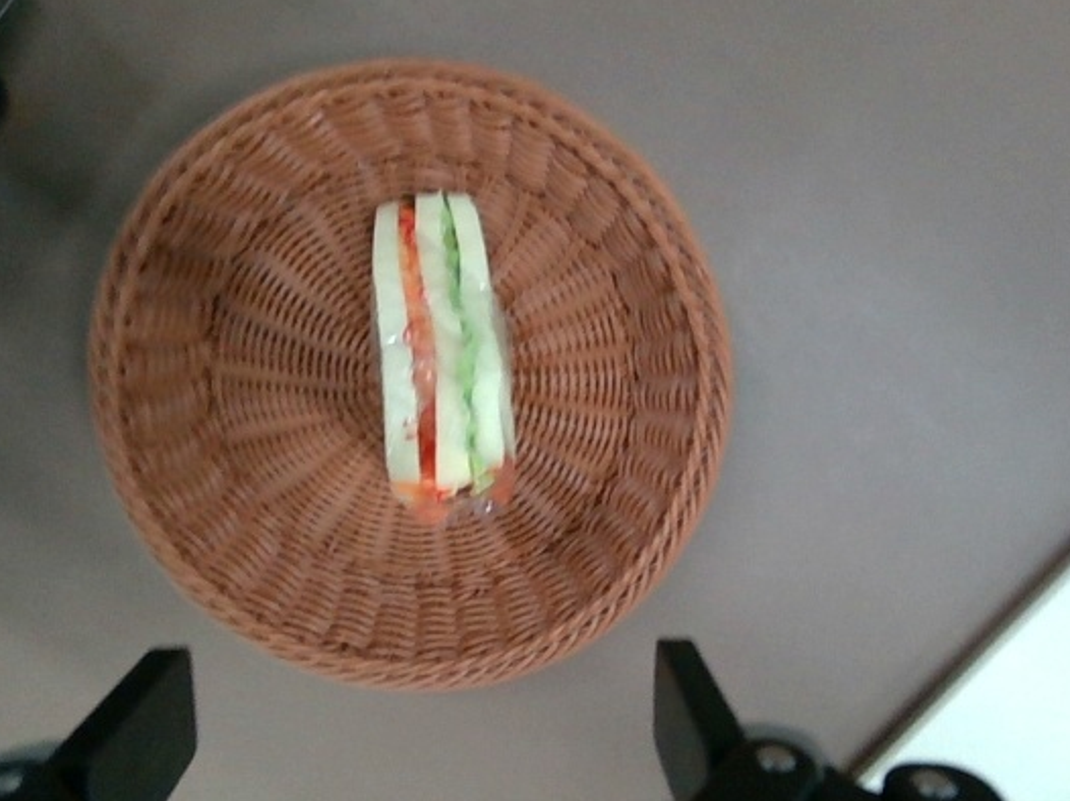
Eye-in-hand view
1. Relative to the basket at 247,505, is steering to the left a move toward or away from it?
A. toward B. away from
A
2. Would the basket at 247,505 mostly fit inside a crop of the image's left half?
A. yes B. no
A
